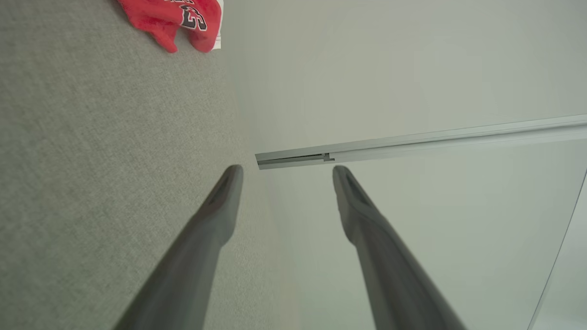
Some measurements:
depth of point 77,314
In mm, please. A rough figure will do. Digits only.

128

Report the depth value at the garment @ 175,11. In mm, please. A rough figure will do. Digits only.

193

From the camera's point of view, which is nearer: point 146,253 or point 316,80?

point 146,253

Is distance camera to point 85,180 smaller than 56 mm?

No.

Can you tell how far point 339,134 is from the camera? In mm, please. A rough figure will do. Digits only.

713

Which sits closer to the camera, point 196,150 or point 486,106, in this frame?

point 196,150

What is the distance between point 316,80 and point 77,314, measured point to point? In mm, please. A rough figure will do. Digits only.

631

